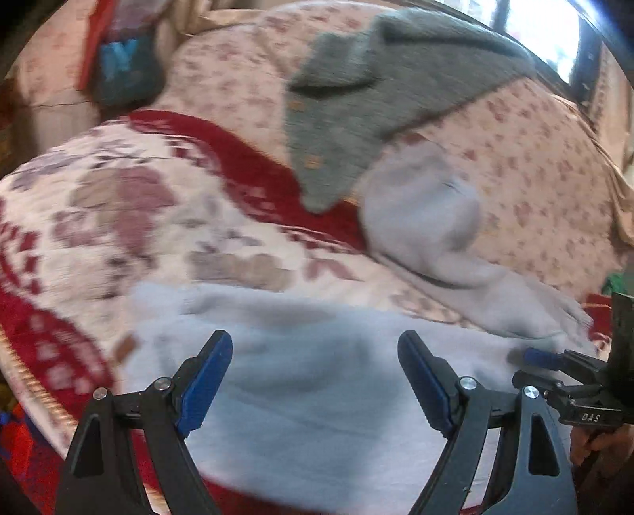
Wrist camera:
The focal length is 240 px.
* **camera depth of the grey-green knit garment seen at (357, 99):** 36 centimeters
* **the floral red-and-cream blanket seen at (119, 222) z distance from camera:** 21 centimeters
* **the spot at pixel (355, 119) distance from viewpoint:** 37 centimeters
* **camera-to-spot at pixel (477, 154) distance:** 38 centimeters
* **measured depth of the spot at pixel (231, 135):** 41 centimeters
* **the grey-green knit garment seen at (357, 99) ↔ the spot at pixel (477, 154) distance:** 27 centimeters
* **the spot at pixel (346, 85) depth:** 35 centimeters
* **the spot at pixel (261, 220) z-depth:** 39 centimeters
